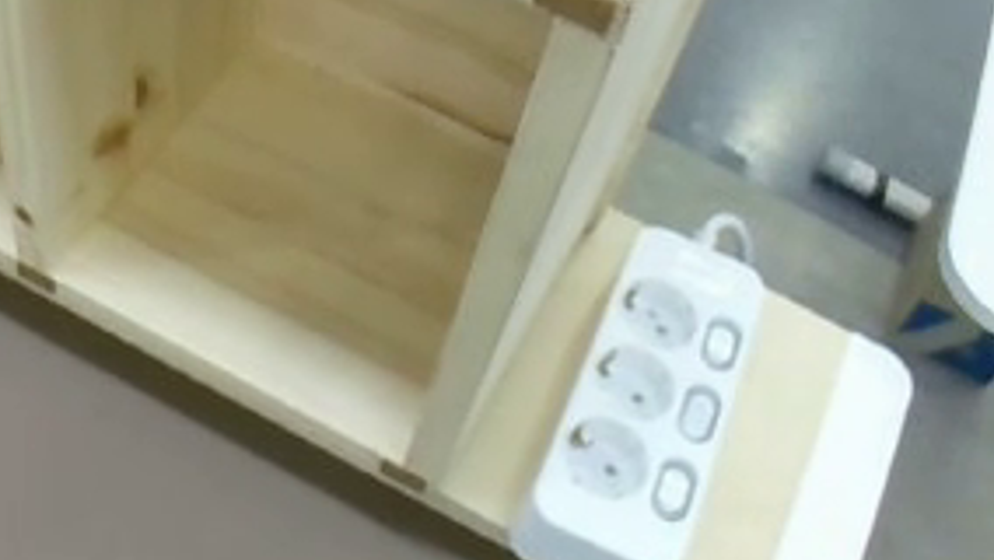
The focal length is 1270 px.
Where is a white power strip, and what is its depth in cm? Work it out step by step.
Position in the image: (649, 407)
Opposite edges: (571, 386), (716, 447)
Apparent size = √((716 - 571)² + (447 - 386)²) = 157 px
Real size ≈ 6.9 cm
Depth = focal length × real size / apparent size = 1270 × 6.9 / 157 = 55.8 cm
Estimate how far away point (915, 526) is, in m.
1.789
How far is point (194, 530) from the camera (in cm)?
58.1
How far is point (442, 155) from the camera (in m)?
0.616
